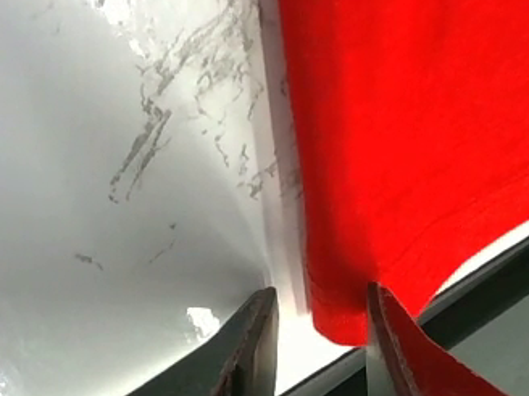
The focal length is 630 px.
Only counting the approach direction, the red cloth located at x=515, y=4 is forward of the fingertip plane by 1.8 inches.
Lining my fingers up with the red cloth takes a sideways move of 1.7 inches to the right.
